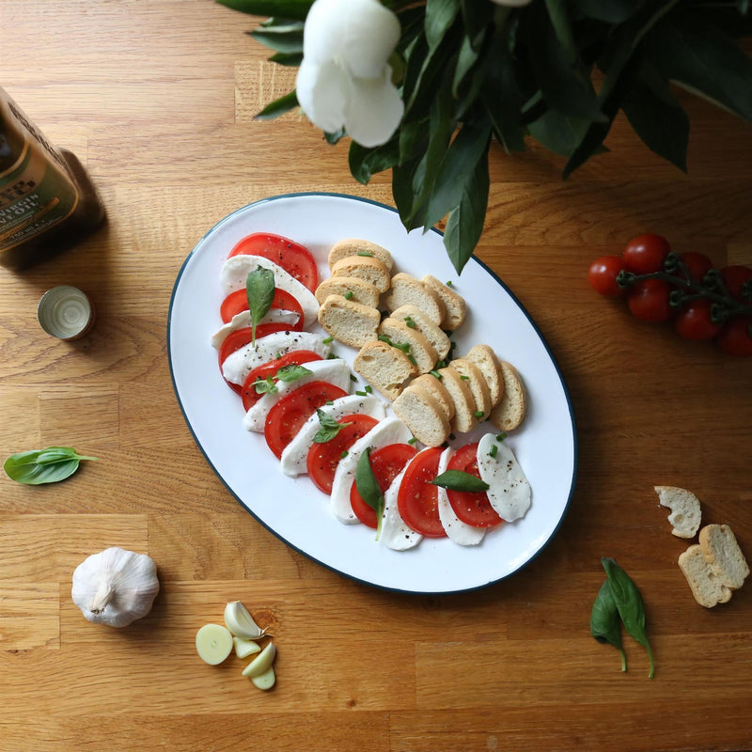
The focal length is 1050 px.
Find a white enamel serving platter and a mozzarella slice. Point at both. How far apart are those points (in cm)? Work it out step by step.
White enamel serving platter: at (297, 493), depth ≈ 69.0 cm
Mozzarella slice: at (270, 352), depth ≈ 68.2 cm
Gap in the image plane ≈ 9.3 cm
Depth gap = 69.0 - 68.2 = 0.8 cm
Distance = sqrt(gap in the image plane^2 + depth gap^2) = sqrt(9.3^2 + 0.8^2) = 9.3 cm
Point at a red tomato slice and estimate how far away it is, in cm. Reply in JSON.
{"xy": [421, 494], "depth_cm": 68.0}
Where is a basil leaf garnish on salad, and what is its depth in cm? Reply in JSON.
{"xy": [369, 488], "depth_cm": 66.7}
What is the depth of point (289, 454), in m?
0.68
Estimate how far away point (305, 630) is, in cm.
70.2
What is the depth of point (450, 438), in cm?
68.9
